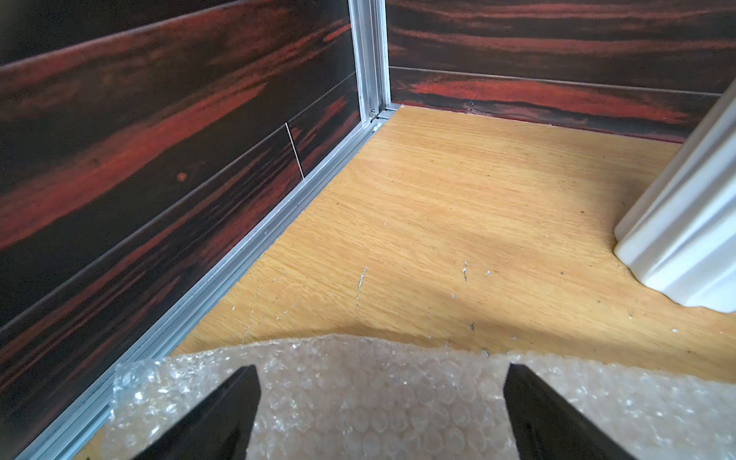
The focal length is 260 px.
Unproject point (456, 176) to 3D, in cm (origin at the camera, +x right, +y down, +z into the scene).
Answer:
(9.5, -5.7, 29.3)

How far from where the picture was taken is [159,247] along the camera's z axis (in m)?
0.239

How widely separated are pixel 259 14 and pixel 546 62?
341 mm

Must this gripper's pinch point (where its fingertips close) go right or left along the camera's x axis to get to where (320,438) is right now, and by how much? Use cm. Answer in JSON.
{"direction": "left", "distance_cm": 3.0}

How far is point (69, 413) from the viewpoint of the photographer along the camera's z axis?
0.637ft

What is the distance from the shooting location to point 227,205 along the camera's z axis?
287mm

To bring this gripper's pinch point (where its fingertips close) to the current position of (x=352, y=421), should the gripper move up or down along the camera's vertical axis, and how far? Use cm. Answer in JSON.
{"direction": "down", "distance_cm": 5.4}

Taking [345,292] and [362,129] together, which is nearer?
[345,292]

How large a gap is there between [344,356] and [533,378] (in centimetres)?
12.0

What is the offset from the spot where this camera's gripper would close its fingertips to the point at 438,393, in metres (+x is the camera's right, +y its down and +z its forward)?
(0.040, 0.042, 0.061)

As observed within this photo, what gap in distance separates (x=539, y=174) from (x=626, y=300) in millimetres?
144

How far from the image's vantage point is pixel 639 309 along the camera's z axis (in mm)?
179

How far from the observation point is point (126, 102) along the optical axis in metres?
0.189

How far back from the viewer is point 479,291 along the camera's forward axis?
199 mm

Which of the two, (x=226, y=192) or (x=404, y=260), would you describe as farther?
(x=226, y=192)

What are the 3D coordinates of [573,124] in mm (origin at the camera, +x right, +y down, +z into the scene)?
(277, -138, 355)

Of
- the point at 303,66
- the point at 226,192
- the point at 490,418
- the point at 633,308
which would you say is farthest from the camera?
the point at 303,66

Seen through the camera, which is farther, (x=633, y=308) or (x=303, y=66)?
(x=303, y=66)

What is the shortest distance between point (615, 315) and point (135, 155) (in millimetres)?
374

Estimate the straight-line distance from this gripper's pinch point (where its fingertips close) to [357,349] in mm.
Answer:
87

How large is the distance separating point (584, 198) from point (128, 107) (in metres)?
0.398

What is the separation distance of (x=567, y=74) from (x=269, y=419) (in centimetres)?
45.7

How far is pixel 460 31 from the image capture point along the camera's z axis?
13.76 inches

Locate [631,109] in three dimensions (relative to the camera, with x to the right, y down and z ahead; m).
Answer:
(0.319, -0.141, 0.317)

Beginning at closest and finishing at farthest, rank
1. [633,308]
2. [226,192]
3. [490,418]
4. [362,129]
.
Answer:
1. [490,418]
2. [633,308]
3. [226,192]
4. [362,129]

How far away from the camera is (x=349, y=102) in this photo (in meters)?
0.399

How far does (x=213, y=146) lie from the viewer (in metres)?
0.256
